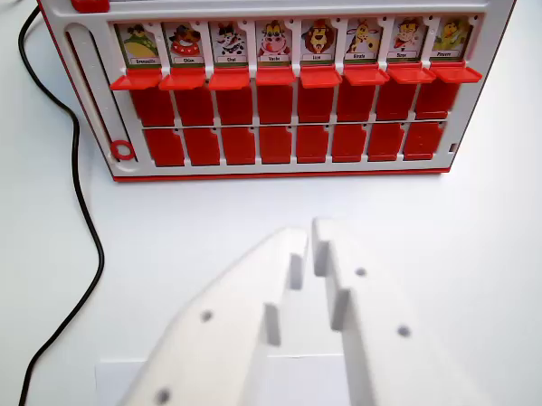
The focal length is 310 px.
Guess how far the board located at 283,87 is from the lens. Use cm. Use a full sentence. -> The estimated depth of the board located at 283,87 from the camera is 23.2 centimeters.
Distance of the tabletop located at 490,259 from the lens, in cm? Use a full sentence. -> The camera sees the tabletop located at 490,259 at a depth of 26.9 centimeters.
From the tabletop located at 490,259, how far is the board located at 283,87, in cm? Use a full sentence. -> The tabletop located at 490,259 and the board located at 283,87 sit about 22.8 centimeters from each other.
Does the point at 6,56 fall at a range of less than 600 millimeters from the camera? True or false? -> true
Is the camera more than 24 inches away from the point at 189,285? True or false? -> false
